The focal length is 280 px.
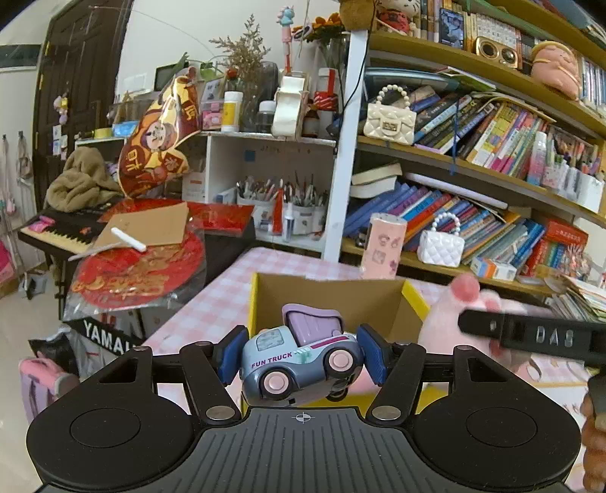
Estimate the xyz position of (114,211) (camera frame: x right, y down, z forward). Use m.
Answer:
(-0.600, -0.158, 0.738)

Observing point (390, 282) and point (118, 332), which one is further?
point (118, 332)

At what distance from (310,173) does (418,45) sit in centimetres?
56.2

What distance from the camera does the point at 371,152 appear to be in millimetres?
731

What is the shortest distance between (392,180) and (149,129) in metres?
0.715

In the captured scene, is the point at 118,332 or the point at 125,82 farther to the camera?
the point at 125,82

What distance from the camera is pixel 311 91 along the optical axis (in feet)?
2.410

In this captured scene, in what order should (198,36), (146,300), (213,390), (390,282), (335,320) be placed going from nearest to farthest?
(213,390) < (335,320) < (390,282) < (146,300) < (198,36)

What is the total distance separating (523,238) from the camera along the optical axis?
66.1 centimetres

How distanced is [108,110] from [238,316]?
53.19 inches

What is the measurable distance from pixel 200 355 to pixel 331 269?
61.7 cm

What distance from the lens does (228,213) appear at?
0.759m

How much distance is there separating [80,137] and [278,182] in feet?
3.757

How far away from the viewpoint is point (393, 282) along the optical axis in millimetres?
414

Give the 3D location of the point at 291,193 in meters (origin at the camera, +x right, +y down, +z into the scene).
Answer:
(-0.044, -0.217, 0.893)

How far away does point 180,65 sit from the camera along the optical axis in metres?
0.821

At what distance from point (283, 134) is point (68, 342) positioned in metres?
1.124

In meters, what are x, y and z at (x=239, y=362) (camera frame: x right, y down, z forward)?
(-0.028, 0.044, 0.115)

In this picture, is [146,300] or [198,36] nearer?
[146,300]

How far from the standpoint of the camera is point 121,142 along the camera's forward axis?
3.063 ft

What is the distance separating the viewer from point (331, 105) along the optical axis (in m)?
0.695

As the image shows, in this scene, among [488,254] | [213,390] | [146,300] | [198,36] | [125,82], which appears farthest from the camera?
[125,82]

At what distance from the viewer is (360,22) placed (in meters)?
0.465
